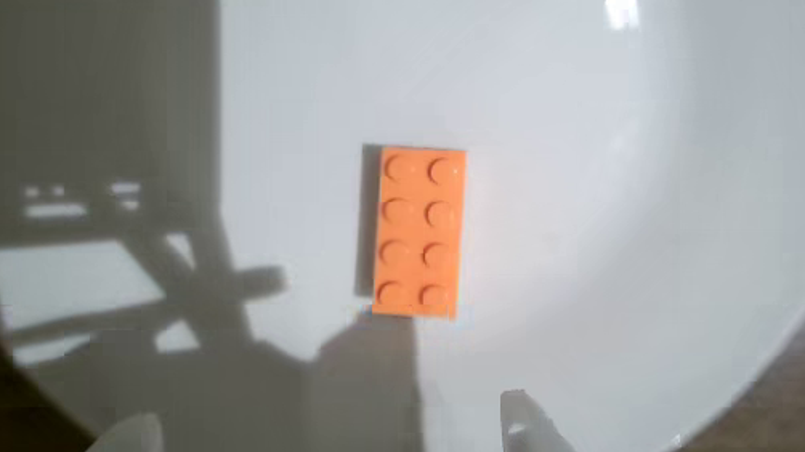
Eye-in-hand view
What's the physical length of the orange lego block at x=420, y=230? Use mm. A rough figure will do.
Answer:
I'd put the orange lego block at x=420, y=230 at 36 millimetres.
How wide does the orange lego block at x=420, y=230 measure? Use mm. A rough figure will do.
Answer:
About 19 millimetres.
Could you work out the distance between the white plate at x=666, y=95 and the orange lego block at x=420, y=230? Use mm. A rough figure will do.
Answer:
Straight line: 63 millimetres.
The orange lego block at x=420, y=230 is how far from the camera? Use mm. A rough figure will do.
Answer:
Somewhere near 122 millimetres.
